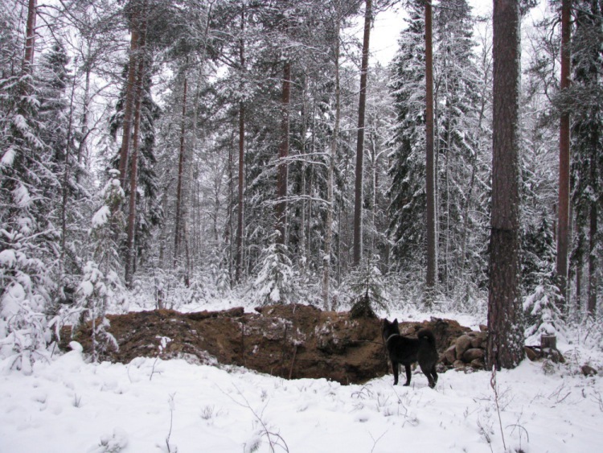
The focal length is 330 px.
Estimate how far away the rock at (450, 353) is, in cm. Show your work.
Opposite edges: (450, 345), (451, 365)
Actual size ≈ 35.8 cm
Size in the image = √((451 - 450)² + (365 - 345)²) = 20 px
Depth = focal length × actual size / size in the image = 330 × 35.8 / 20 = 590.7 cm
